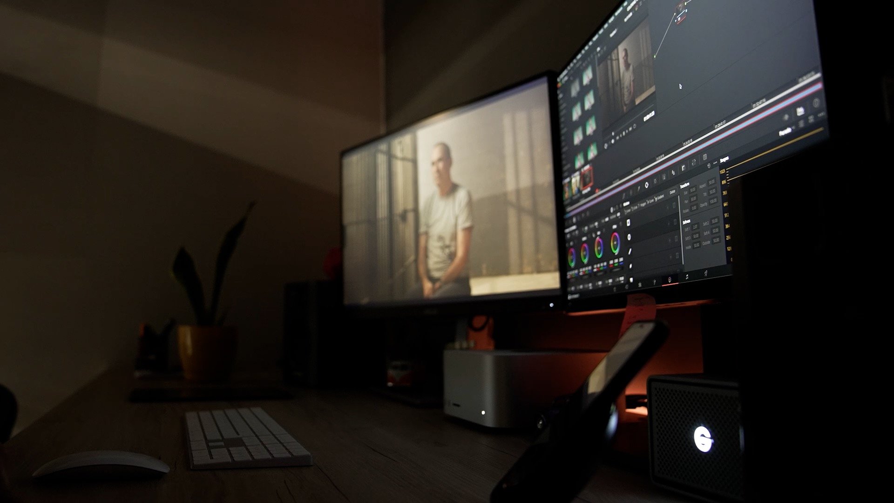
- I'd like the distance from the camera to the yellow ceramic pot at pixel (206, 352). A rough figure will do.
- 145 centimetres.
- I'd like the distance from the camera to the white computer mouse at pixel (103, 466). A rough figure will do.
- 62 centimetres.
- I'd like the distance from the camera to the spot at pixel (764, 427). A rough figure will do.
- 45 centimetres.
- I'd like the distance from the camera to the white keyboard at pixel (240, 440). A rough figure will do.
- 75 centimetres.
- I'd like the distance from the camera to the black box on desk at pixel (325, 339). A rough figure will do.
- 140 centimetres.
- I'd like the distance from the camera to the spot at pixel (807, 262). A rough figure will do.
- 44 centimetres.
